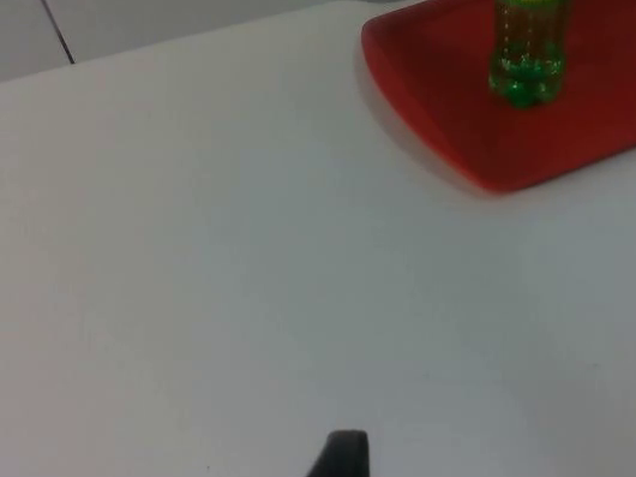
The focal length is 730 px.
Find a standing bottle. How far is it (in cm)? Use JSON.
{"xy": [528, 37], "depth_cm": 56.9}
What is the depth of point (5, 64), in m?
0.686
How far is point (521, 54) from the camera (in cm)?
58.4
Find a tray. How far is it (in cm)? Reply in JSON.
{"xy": [480, 156], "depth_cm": 57.2}
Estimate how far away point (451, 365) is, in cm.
46.3
